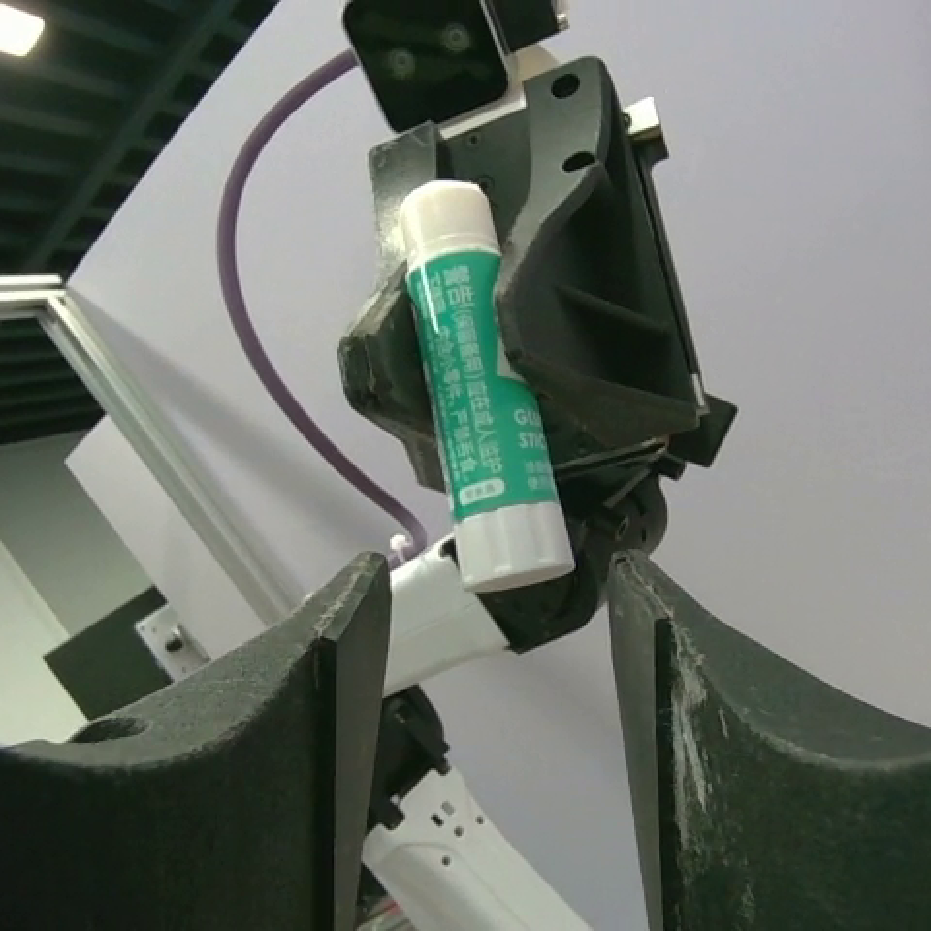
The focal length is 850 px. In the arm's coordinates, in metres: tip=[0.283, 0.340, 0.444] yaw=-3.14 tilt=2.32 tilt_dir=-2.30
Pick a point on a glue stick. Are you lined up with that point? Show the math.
Glue stick: at (483, 406)
Spot straight below the gripper: (497, 625)
Error right in the picture ≈ 0.020 m
Error up in the picture ≈ -0.007 m, after correcting for the viewing angle (in raw pixels, the point is above the landing spot)
Picture right, in the arm's axes = (cos(yaw), sin(yaw)) = (cos(-3.14), sin(-3.14)) = (-1.000, -0.002)
Picture up, in the arm's axes = (-sin(yaw), cos(yaw)) = (0.002, -1.000)
Move = error right · picture right + error up · picture up = 0.020 · (-1.000, -0.002) + (-0.007) · (0.002, -1.000) = (-0.020, 0.007) m
Goal = tip + move = (0.283, 0.340) + (-0.020, 0.007) = (0.263, 0.347) m
Distance to move = √((-0.020)² + 0.007²) = 0.021 m
Lined up (within 0.02 m)? 0.021 ≥ 0.02, so no
